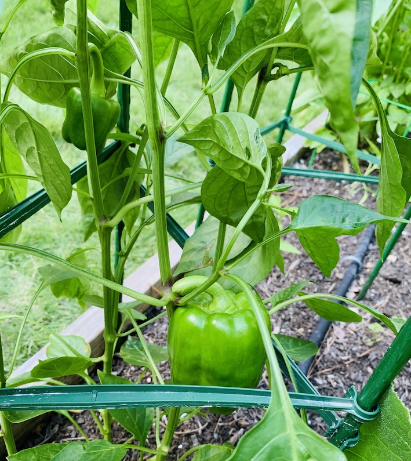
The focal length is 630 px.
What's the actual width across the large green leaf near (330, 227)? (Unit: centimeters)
About 5.0 cm
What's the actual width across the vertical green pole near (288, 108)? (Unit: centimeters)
About 0.9 cm
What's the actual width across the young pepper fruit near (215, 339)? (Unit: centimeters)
About 8.3 cm
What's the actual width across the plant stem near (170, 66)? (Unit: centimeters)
About 0.6 cm
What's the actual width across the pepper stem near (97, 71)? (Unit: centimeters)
About 0.9 cm
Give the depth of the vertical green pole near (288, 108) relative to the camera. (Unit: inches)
About 43.9 in
